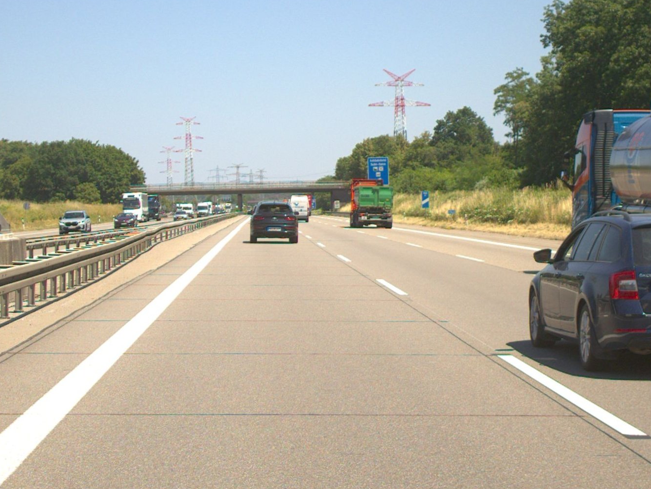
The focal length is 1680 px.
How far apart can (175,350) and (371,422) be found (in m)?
5.94

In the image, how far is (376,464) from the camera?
32.7 ft

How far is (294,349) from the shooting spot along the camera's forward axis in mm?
17639

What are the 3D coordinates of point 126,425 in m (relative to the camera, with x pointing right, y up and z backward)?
(-1.36, -1.23, -11.46)

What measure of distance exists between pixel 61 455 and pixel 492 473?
8.57ft

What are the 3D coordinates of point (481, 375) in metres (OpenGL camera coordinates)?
(1.41, -1.17, -15.21)

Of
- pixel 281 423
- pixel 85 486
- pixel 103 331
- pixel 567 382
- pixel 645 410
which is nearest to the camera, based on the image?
pixel 85 486

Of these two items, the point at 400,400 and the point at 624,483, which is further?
the point at 400,400

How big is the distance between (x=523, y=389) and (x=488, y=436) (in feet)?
9.94

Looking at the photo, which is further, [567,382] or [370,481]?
[567,382]

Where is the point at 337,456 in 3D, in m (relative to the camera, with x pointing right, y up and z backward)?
(0.07, -1.28, -10.20)

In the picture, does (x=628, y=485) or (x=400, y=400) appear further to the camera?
(x=400, y=400)

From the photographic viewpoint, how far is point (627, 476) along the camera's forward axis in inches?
379

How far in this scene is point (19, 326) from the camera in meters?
20.5

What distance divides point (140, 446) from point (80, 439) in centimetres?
52

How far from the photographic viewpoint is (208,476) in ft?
30.8

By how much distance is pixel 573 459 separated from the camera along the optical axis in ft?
33.6

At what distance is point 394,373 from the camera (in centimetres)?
1538

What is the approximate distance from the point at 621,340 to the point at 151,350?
17.1 ft

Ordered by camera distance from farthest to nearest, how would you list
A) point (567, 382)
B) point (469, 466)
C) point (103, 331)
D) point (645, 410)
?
point (103, 331)
point (567, 382)
point (645, 410)
point (469, 466)

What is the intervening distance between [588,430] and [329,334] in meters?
8.37

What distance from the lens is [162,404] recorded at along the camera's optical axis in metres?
12.8

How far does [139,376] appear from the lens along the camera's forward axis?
14798 mm
